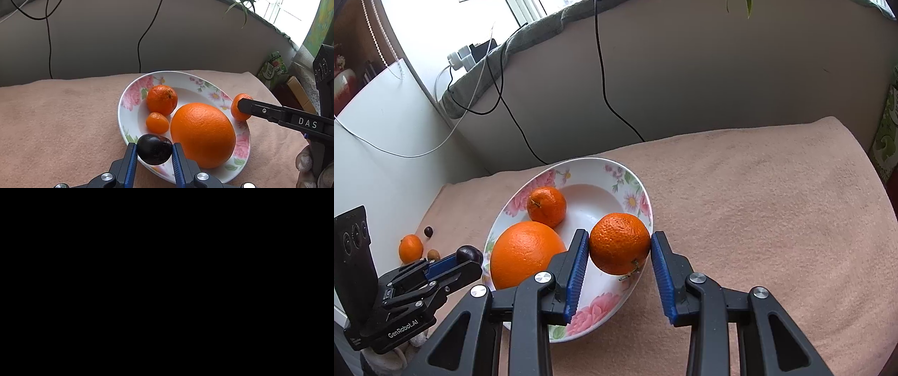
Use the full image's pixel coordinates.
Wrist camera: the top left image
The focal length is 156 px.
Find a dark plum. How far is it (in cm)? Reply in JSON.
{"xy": [155, 149], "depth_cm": 10.8}
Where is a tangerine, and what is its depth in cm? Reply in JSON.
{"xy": [161, 100], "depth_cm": 19.0}
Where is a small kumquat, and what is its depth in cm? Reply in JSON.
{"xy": [157, 122], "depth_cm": 18.1}
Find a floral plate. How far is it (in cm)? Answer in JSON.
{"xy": [130, 101], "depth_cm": 19.0}
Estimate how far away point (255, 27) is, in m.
0.465
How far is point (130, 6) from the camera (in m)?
0.299
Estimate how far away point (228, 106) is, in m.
0.224
